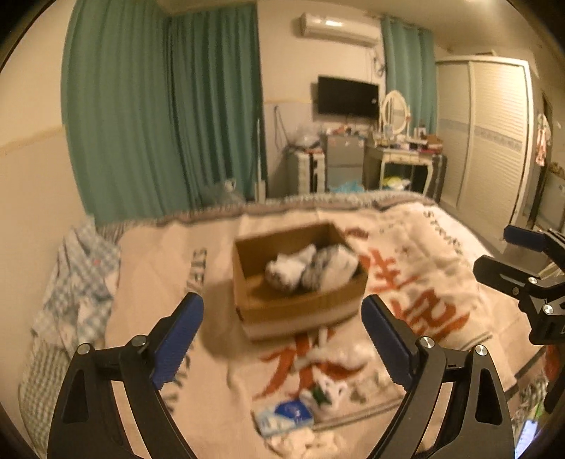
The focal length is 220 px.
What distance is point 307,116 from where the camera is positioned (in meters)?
1.990

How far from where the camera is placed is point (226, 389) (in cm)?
27.1

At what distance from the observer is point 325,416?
233 millimetres

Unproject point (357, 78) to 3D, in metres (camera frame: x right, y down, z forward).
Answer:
(0.840, -1.729, 1.797)

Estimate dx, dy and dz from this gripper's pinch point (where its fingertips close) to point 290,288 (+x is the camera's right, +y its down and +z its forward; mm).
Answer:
(21, 68, 297)

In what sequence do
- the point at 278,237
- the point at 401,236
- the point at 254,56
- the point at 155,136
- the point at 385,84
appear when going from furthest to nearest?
the point at 385,84 → the point at 254,56 → the point at 155,136 → the point at 401,236 → the point at 278,237

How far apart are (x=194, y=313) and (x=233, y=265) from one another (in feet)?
0.948

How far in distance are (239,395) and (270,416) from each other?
7.0 centimetres

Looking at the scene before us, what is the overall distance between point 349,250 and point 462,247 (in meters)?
0.376

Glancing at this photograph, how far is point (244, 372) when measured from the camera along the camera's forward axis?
0.305m

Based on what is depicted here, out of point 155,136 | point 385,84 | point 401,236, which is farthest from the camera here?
point 385,84

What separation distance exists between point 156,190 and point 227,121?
1037 millimetres

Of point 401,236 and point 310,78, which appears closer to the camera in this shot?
point 401,236

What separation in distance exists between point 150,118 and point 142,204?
70.1cm

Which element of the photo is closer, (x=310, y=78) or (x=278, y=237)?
(x=278, y=237)

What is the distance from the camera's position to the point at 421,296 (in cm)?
36.0

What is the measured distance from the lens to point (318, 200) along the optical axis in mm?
772

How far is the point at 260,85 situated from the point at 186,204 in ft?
4.810

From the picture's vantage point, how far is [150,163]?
136.0 centimetres

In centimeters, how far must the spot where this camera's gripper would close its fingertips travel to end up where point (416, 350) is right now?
8.6

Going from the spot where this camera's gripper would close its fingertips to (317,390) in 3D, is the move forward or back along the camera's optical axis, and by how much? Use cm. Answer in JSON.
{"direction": "forward", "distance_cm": 11.7}

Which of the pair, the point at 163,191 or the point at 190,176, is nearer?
the point at 163,191

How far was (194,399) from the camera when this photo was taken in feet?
0.706

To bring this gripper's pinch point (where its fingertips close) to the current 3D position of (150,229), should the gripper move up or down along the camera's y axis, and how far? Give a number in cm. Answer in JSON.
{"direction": "up", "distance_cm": 6.0}

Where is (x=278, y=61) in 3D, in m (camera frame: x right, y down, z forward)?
(-0.016, -1.776, 1.684)

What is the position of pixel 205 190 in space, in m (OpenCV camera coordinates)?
(-0.806, -0.505, 2.225)

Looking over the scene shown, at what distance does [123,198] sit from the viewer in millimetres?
1017
